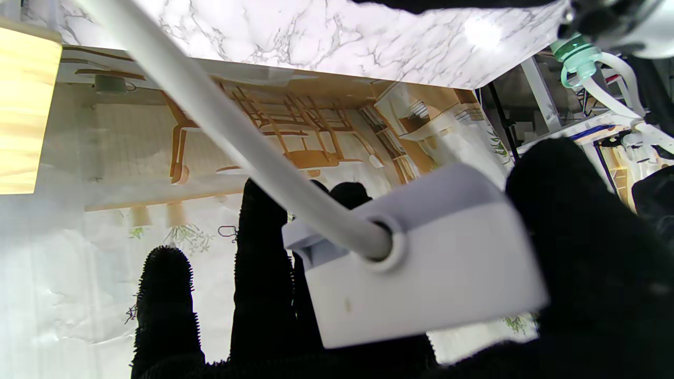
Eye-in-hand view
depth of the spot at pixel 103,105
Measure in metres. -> approx. 0.589 m
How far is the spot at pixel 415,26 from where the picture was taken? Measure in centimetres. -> approx. 48.4 cm
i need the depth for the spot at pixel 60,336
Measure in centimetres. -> approx. 40.3 cm
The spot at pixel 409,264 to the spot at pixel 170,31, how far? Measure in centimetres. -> approx. 44.2 cm
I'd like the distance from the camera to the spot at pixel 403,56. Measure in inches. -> approx. 22.1 in
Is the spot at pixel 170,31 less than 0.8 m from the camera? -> yes
